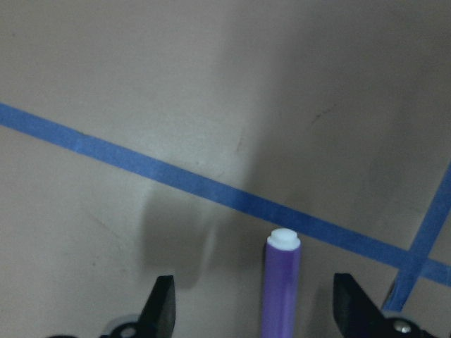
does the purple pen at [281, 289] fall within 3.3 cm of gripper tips yep
